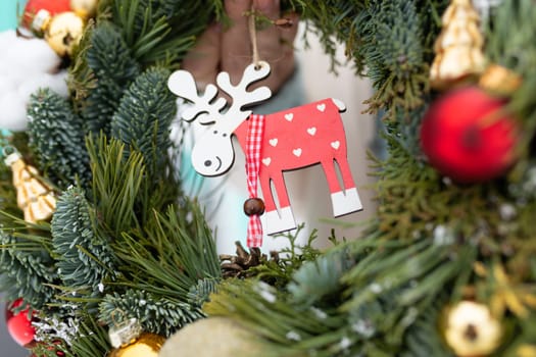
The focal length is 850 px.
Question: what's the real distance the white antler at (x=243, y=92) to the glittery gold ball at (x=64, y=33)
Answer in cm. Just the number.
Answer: 10.5

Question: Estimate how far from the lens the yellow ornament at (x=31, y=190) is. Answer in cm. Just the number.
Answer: 44.6

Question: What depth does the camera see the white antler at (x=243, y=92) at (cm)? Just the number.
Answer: 43.6

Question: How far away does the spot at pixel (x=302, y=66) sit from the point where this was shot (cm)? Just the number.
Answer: 55.5

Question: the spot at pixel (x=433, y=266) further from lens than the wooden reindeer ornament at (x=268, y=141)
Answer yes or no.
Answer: no

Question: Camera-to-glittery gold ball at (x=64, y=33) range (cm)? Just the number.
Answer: 45.6

